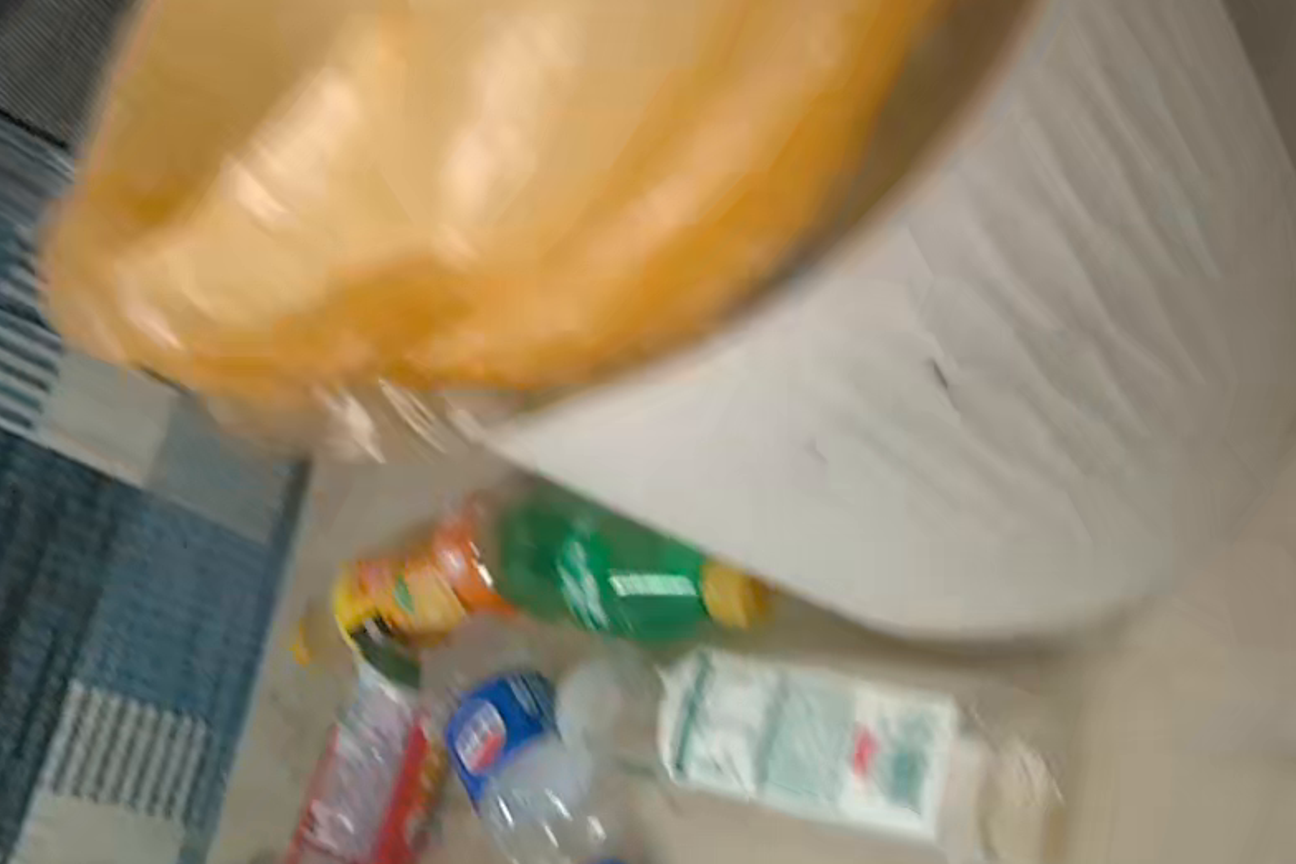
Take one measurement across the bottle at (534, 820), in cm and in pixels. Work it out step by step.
True span ≈ 4.9 cm
Endpoints: (494, 841), (603, 786)
Span in the image = √((603 − 494)² + (841 − 786)²) = 122 px
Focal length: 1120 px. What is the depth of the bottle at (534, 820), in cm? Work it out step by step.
Distance = focal length × true span ÷ span in the image = 1120 × 4.9 ÷ 122 = 45.0 cm
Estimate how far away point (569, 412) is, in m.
0.246
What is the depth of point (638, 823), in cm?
48.0
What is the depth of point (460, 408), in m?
0.227
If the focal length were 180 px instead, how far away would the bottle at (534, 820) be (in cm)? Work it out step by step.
Distance = focal length × true span ÷ span in the image = 180 × 4.9 ÷ 122 = 7.2 cm
